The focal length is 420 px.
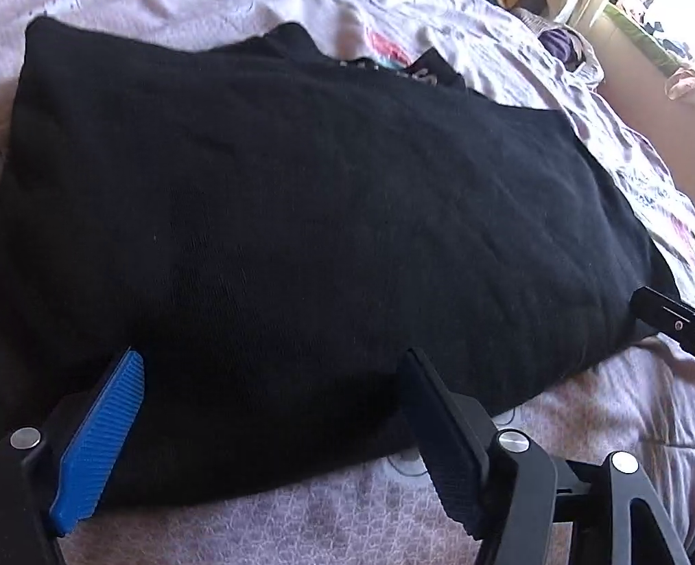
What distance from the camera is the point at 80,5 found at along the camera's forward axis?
211 mm

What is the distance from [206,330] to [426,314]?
0.073m

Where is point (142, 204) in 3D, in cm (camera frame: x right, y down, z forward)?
(-6.5, -2.5, 12.2)

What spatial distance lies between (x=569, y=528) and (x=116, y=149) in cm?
24.0

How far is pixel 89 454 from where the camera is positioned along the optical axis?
0.069 metres

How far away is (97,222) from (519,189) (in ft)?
0.686

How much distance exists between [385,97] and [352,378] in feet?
0.565

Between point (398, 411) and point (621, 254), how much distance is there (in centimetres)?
21.8

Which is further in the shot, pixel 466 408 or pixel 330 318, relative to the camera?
pixel 330 318

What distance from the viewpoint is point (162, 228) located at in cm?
12.0

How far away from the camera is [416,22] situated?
430mm

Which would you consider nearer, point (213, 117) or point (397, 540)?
point (397, 540)

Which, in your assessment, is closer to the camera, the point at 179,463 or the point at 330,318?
the point at 179,463

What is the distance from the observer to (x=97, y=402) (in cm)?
7.7

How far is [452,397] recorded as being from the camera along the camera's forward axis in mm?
97

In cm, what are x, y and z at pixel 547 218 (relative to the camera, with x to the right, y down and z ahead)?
(11.2, -3.3, 21.5)

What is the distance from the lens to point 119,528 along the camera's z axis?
0.089 meters

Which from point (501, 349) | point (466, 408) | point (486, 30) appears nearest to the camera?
point (466, 408)

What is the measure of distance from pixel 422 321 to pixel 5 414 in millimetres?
131

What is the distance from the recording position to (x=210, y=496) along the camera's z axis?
0.101 m

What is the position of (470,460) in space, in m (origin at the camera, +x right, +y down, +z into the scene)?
(0.026, 0.036, 0.078)

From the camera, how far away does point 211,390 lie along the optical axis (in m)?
0.106

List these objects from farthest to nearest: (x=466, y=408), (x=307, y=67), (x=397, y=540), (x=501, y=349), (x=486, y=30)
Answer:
(x=486, y=30), (x=307, y=67), (x=501, y=349), (x=397, y=540), (x=466, y=408)
